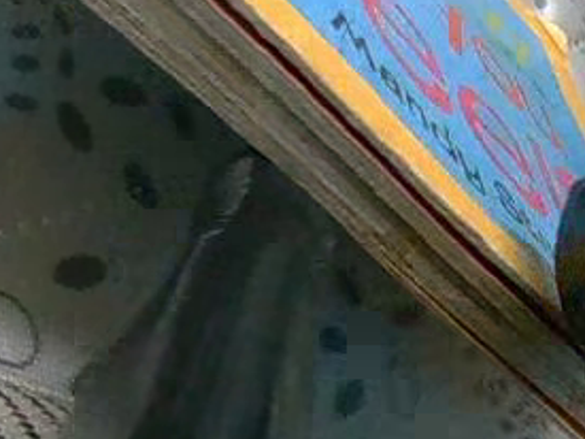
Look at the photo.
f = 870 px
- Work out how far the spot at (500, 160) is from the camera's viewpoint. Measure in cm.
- 11.4 centimeters.
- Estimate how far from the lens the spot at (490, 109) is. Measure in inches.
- 5.0 inches.
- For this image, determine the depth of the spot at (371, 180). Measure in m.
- 0.084 meters.
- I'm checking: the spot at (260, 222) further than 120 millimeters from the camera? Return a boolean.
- False
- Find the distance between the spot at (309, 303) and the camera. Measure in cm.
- 7.6 centimeters.
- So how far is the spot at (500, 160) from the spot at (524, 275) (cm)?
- 2.6 centimeters.
